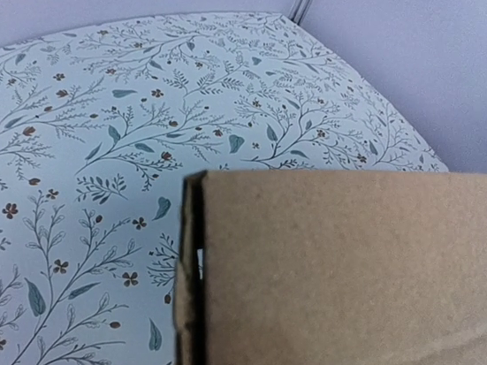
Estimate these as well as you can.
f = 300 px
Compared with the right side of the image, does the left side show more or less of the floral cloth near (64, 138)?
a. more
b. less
a
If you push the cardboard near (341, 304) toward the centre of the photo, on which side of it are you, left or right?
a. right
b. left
a
